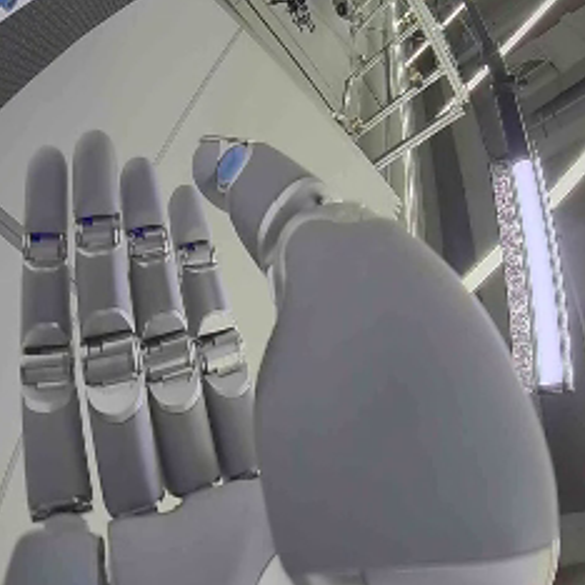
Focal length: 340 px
Does the spot at pixel (433, 153) appear closer to the camera than the spot at pixel (356, 158) in this picture?
(1) Yes (2) No
2
How far apart, point to point, are the spot at pixel (433, 153) and the spot at pixel (213, 6)?
(1) 187.4 centimetres (2) 110.5 centimetres
1
Compute the norm of the vector from the spot at pixel (211, 86) to the spot at pixel (286, 141).
(1) 31.5 centimetres (2) 66.9 centimetres
1
Which one is closer to the lens, the spot at pixel (148, 128) or the spot at pixel (286, 141), in this image?
(1) the spot at pixel (148, 128) (2) the spot at pixel (286, 141)
1
